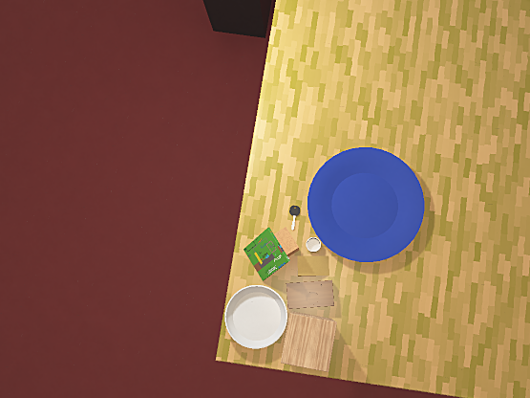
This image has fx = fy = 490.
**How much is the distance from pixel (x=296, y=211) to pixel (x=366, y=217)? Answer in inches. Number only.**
6.3

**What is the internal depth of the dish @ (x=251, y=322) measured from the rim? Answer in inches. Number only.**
0.7

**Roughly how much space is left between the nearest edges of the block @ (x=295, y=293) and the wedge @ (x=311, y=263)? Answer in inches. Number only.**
0.5

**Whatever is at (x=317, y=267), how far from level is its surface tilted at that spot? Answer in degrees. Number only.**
20

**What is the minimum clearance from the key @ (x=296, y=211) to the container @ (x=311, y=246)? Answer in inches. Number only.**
1.6

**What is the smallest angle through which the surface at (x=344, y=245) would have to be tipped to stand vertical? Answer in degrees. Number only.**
70

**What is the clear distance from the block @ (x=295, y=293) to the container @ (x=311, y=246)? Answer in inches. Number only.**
2.6

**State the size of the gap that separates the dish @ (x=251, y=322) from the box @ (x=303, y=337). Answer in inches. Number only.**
0.3

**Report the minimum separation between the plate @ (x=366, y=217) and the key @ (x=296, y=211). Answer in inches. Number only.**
1.0

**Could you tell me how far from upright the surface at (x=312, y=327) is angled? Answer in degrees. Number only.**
90

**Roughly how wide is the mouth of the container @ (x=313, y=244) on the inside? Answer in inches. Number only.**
1.2

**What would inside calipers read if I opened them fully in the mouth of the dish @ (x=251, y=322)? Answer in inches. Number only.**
5.2

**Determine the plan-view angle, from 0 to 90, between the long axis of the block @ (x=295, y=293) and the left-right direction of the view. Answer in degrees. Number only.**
3

